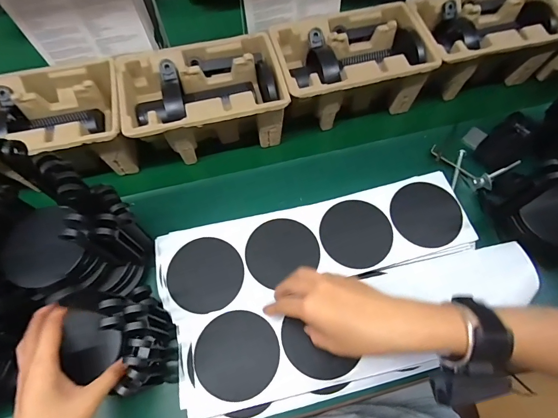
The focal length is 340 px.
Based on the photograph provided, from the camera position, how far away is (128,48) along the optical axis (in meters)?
0.510

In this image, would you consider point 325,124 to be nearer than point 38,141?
No

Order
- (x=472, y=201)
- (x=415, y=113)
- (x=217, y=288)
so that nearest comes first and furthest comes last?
(x=217, y=288), (x=472, y=201), (x=415, y=113)

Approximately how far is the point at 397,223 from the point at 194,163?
32.6 centimetres

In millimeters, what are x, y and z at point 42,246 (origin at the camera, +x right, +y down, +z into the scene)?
(-308, 50, 447)

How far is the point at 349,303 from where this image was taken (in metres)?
0.305

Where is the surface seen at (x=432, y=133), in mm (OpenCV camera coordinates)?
(246, -121, 550)

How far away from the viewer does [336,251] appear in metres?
0.438

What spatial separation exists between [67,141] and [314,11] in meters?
0.398

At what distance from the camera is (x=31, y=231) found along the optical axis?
43.9cm

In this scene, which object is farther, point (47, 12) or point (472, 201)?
point (472, 201)

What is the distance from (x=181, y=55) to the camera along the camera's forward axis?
0.512 m

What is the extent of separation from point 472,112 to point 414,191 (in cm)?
28.0

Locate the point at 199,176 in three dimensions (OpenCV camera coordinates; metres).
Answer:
(-0.129, -0.052, 0.561)

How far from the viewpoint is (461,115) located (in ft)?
2.046

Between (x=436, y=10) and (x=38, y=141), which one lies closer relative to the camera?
(x=38, y=141)

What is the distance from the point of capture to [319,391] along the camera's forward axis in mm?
400

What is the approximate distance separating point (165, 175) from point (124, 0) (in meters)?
0.237

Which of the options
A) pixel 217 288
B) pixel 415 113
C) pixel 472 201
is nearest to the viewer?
pixel 217 288

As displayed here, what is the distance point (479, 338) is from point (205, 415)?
29.6cm

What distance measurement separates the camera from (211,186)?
0.561 metres

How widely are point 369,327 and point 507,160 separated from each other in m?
0.474

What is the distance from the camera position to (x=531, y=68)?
0.576 m
